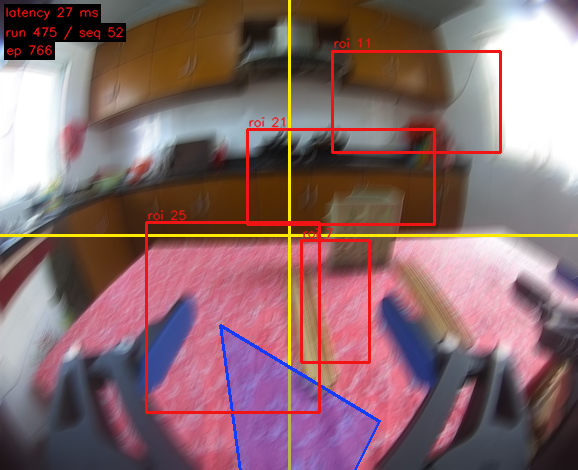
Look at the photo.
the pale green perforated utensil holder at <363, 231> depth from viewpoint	0.38 m
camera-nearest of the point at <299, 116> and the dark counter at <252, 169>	the dark counter at <252, 169>
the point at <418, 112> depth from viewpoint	1.82 m
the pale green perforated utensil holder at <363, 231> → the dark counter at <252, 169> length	1.17 m
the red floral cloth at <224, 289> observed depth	0.36 m
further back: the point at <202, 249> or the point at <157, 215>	the point at <157, 215>
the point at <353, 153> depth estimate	1.94 m
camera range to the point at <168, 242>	1.53 m
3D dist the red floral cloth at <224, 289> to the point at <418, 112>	2.53 m
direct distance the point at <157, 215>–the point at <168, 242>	0.22 m
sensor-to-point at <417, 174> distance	1.49 m
